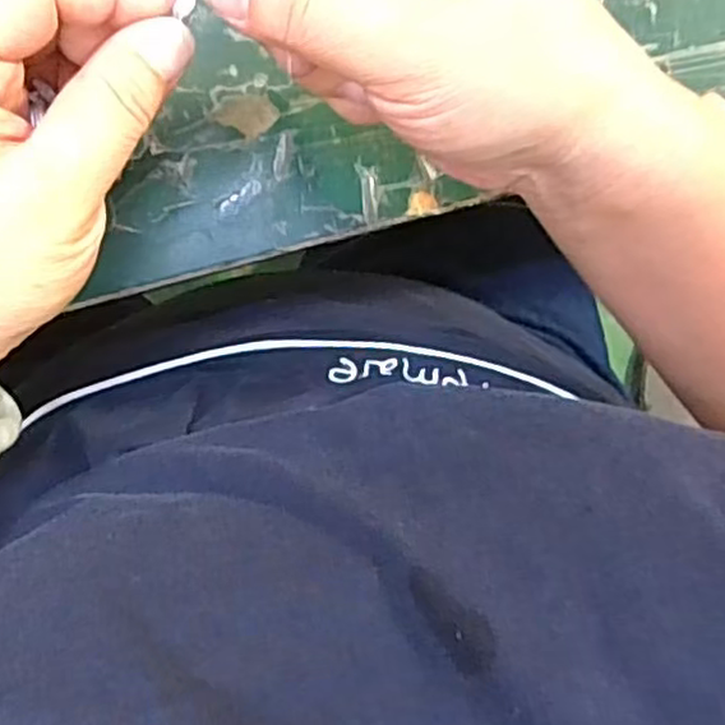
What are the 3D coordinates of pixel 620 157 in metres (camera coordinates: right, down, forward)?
(0.063, -0.051, 0.206)

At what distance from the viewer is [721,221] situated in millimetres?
222

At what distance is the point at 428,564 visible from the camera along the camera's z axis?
169mm

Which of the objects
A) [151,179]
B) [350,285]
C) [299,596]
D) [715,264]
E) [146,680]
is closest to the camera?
[146,680]

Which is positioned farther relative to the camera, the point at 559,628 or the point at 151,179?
the point at 151,179

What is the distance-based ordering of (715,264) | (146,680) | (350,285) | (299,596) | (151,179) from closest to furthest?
(146,680)
(299,596)
(715,264)
(151,179)
(350,285)

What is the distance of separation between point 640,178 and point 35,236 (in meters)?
0.15

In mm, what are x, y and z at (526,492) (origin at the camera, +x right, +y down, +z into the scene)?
(35, 28, 186)

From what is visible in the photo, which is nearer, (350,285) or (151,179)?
(151,179)

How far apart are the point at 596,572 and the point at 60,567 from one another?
0.11 metres

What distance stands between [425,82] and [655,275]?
0.09 metres

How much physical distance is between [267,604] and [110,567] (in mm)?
37

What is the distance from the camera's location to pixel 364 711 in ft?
0.51

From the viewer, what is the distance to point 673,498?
184mm

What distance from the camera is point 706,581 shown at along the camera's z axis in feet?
0.54

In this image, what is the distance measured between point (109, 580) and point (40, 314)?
0.07 m

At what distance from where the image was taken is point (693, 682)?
0.15 m

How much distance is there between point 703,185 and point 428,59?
3.29 inches

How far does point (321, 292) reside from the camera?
0.37m

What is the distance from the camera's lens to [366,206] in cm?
27.9

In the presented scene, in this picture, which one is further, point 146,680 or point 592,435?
point 592,435

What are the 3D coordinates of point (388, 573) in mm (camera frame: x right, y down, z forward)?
(5, 43, 171)

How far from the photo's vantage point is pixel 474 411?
0.22 metres
